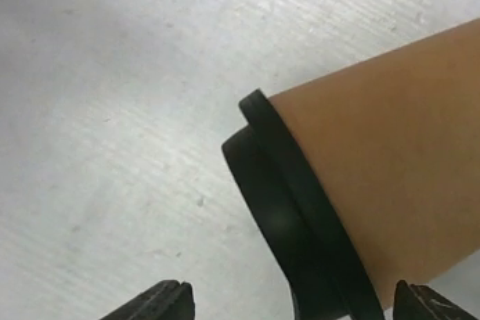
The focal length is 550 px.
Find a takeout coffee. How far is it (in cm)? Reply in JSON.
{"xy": [421, 169], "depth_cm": 15.1}
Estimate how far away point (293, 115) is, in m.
0.153
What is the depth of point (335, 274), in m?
0.149
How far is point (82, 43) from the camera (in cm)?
22.8
